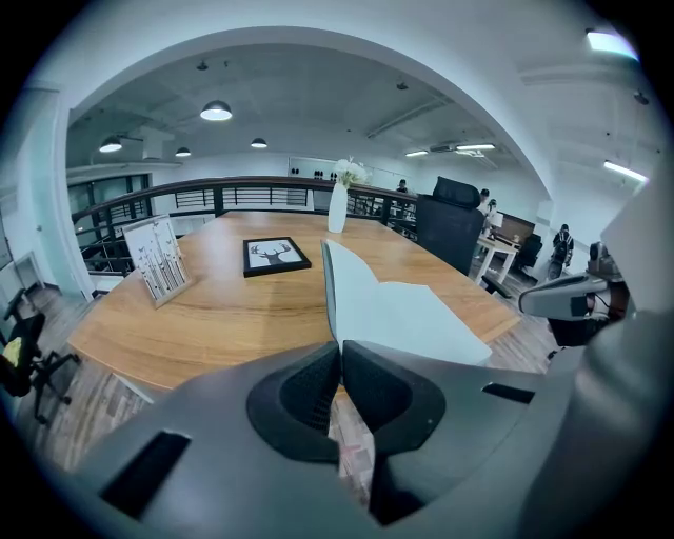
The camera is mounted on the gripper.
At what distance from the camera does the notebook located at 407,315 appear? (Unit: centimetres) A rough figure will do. Approximately 27 centimetres.
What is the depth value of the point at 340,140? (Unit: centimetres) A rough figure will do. 506 centimetres, roughly.
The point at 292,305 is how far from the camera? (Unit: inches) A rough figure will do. About 10 inches from the camera.
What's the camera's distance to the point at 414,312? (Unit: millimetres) Close to 278 millimetres.
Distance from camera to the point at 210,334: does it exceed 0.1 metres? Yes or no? Yes.
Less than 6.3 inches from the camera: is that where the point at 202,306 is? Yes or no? No.
